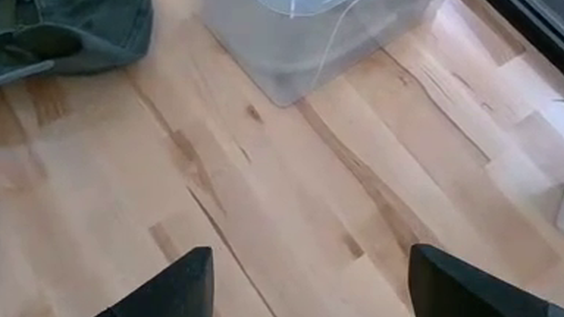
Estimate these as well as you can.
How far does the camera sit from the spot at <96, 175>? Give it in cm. 38.9 centimetres
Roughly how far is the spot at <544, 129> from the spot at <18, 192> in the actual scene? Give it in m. 0.457 metres
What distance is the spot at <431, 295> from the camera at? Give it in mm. 93 millimetres
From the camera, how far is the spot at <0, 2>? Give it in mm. 436 millimetres
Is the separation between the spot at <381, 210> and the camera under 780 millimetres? yes
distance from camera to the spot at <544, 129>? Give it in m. 0.436 metres
